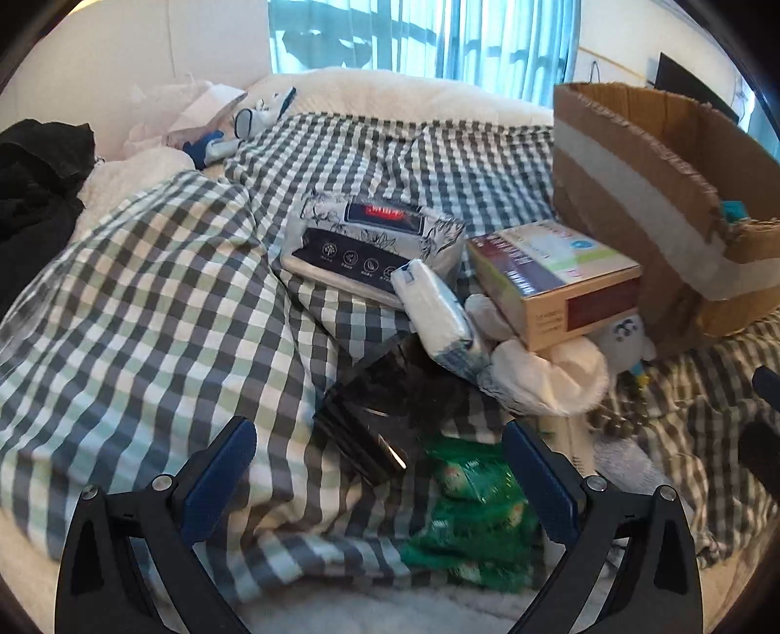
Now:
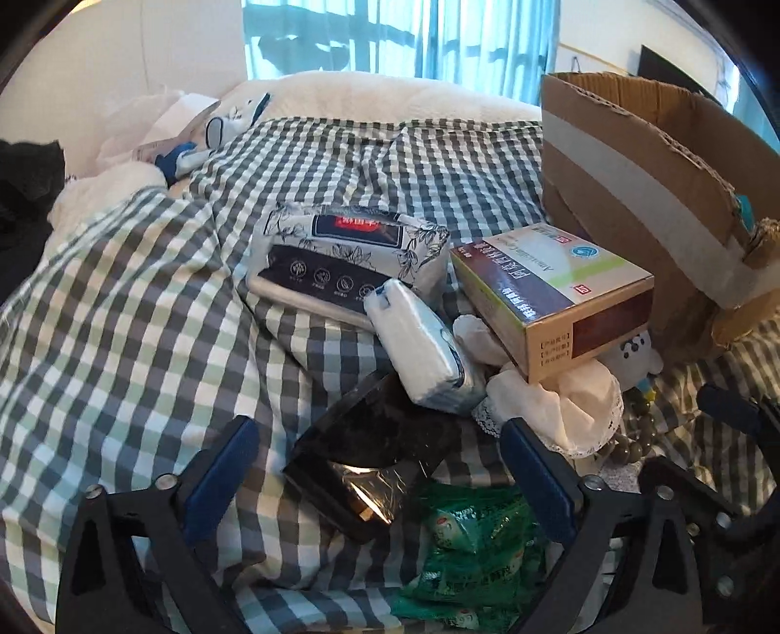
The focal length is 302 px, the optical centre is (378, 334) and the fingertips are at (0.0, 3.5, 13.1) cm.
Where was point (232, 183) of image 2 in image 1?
[265, 171]
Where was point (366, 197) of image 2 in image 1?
[389, 191]
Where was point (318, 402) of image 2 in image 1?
[343, 366]
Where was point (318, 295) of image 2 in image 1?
[346, 274]
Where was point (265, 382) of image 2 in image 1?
[297, 345]
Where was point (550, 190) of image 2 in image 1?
[559, 192]
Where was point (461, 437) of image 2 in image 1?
[469, 402]
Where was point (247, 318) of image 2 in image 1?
[282, 291]
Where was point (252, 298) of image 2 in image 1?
[286, 274]
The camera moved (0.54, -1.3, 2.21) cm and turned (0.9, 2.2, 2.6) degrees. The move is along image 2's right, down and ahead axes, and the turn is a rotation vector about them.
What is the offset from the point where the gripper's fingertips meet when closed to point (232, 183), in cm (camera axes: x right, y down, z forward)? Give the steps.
Same point in image 1: (265, 171)
Lens distortion: too large to triangulate
Estimated depth ≈ 23.3 cm
Right of the camera ≈ -13.7 cm
Down from the camera ≈ -14.3 cm
Offset = (right, down, depth) - fingertips = (-13.7, -14.3, 23.3) - (0.0, 3.5, 13.1) = (-13.7, -17.8, 10.2) cm
Would closing now pinch that exact spot? no
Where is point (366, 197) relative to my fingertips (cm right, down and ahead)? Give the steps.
Same point in image 1: (389, 191)
Lens distortion: small
Without the rotation = (389, 191) rotated by (-0.9, -2.2, -2.6) degrees = (371, 197)
Shift in x = 371 - 366 = 5 px, too small to triangulate
Estimated depth ≈ 26.2 cm
Right of the camera ≈ -1.1 cm
Down from the camera ≈ -12.9 cm
Offset = (right, down, depth) - fingertips = (-1.1, -12.9, 26.2) - (0.0, 3.5, 13.1) = (-1.1, -16.4, 13.1) cm
Would closing now pinch that exact spot? no
